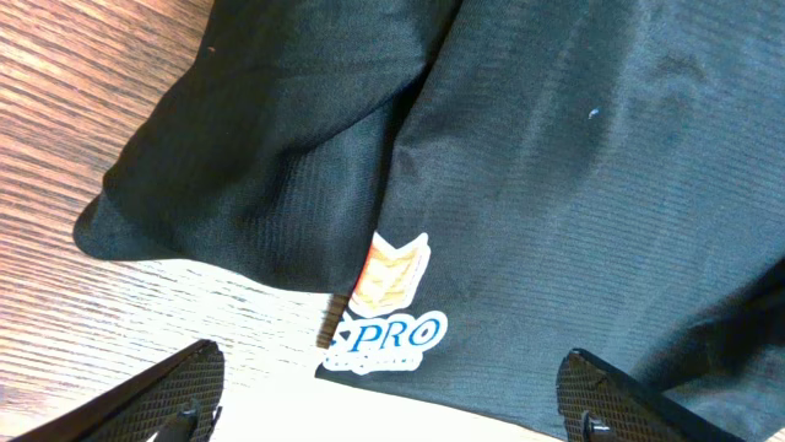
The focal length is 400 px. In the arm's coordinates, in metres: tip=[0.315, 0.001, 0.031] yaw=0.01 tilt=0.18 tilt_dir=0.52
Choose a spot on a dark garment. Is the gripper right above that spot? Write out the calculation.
Dark garment: pixel (546, 130)
Spot straight below the gripper: (374, 286)
Error right in the picture ≈ 0.055 m
Error up in the picture ≈ 0.047 m
Picture right, in the arm's axes = (cos(yaw), sin(yaw)) = (cos(0.01), sin(0.01)) = (1.000, 0.010)
Picture up, in the arm's axes = (-sin(yaw), cos(yaw)) = (-0.010, 1.000)
Move = error right × picture right + error up × picture up = 0.055 × (1.000, 0.010) + 0.047 × (-0.010, 1.000) = (0.055, 0.048) m
Target = tip + move = (0.315, 0.001) + (0.055, 0.048) = (0.370, 0.049) m
Length of the move = √(0.055² + 0.048²) = 0.073 m
Lined up (within 0.02 m)? 0.073 ≥ 0.02, so no
